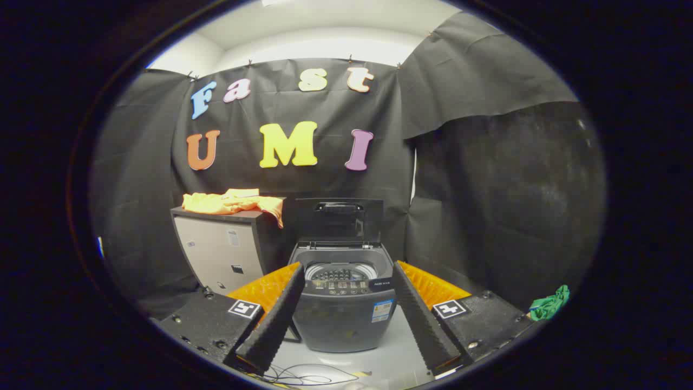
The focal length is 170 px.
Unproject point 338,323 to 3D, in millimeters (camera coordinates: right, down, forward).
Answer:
(-50, 537, 480)

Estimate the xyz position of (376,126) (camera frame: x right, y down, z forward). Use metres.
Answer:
(0.158, -0.520, 1.030)

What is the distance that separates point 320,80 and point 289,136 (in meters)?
0.497

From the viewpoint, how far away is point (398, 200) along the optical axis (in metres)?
1.056

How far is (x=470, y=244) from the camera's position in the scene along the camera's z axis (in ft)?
1.986

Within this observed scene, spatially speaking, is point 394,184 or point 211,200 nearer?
point 211,200

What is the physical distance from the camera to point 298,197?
1035 mm

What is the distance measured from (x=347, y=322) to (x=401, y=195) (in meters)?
0.848

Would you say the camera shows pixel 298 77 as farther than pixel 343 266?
Yes

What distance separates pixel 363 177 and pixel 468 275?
0.886m

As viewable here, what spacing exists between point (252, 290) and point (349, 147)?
1.034m

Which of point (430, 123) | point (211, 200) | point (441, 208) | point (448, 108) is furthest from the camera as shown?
point (441, 208)

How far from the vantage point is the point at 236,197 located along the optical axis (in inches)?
21.12

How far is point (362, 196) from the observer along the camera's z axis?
3.666 feet

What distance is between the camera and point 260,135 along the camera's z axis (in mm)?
901

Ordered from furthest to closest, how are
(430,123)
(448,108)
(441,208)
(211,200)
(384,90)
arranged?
(384,90) → (441,208) → (430,123) → (448,108) → (211,200)

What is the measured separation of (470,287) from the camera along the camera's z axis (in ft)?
1.791

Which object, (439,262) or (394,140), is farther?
(394,140)

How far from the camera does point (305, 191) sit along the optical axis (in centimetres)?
103.9

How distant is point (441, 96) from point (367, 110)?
0.526m

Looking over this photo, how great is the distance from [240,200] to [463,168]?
87.1cm

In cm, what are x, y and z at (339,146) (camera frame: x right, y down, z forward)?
(-7.4, -35.1, 101.5)

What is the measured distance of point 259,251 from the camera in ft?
1.385
